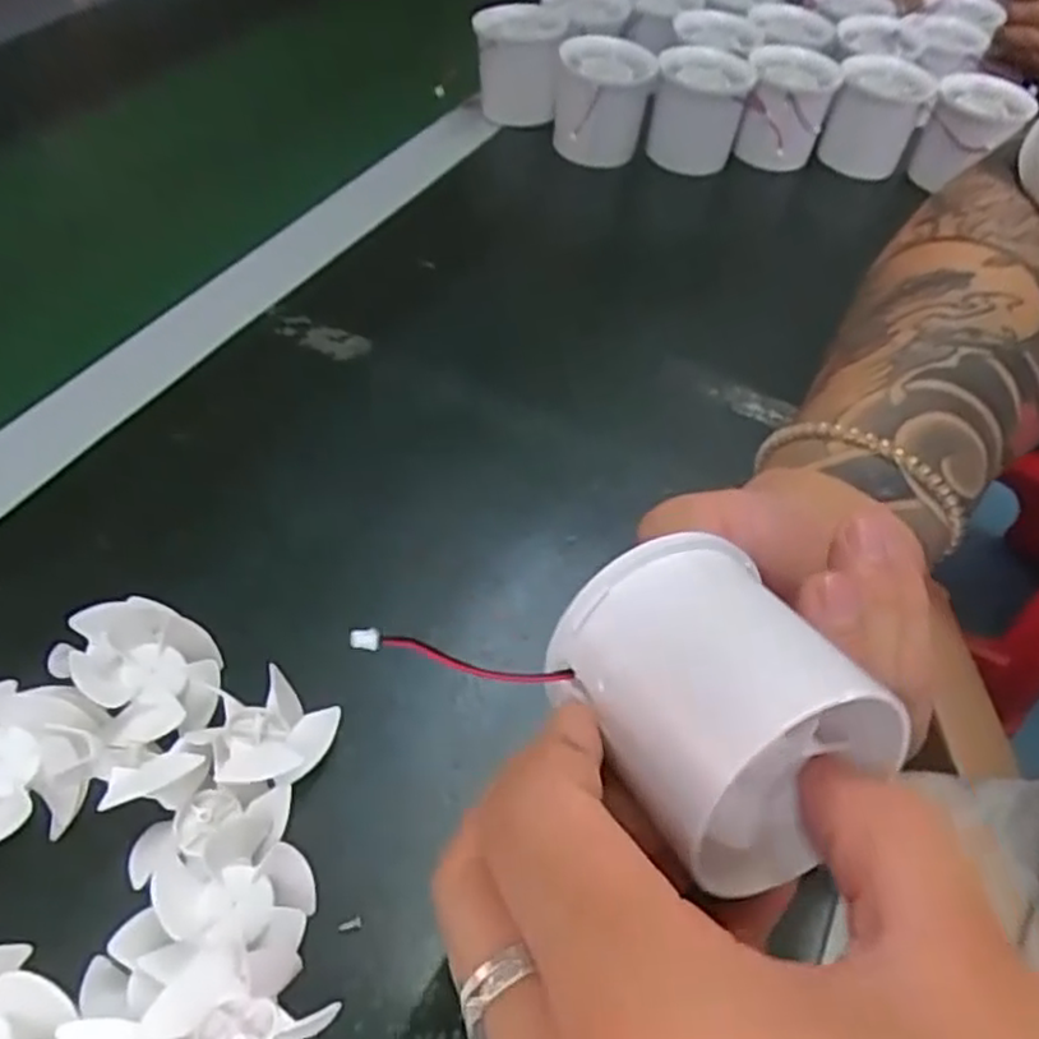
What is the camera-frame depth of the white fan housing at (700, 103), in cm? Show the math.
Edges: (709, 46), (689, 176)
Actual span parallel to the image plane ≈ 8.0 cm
Span in pixels = √((709 - 689)² + (176 - 46)²) = 132 px
Focal length ≈ 840 px
Distance = focal length · actual span / span in pixels = 840 · 8.0 / 132 = 50.9 cm
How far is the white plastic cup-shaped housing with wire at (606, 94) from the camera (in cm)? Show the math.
Edges: (605, 36), (605, 168)
Actual span parallel to the image plane ≈ 8.0 cm
Span in pixels = 168 - 36 = 132 px
Distance = focal length · actual span / span in pixels = 840 · 8.0 / 132 = 50.9 cm
